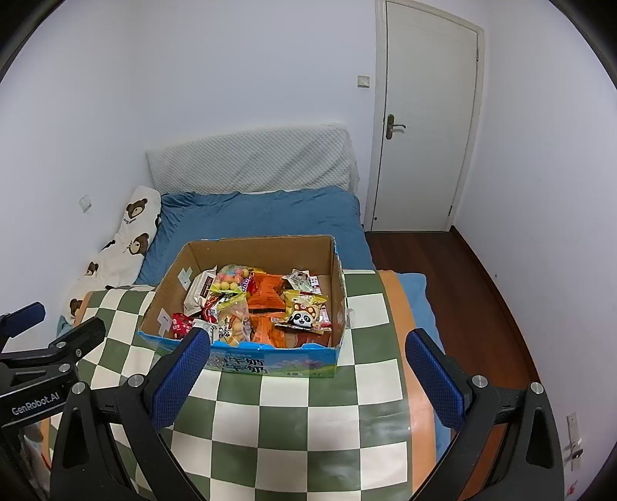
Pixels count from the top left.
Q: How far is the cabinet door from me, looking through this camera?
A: cabinet door not visible
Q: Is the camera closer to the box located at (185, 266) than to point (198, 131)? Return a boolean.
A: true
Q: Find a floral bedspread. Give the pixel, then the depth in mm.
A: floral bedspread not found
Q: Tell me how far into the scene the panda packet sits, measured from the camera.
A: 412 millimeters
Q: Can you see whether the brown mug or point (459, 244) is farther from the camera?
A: not visible
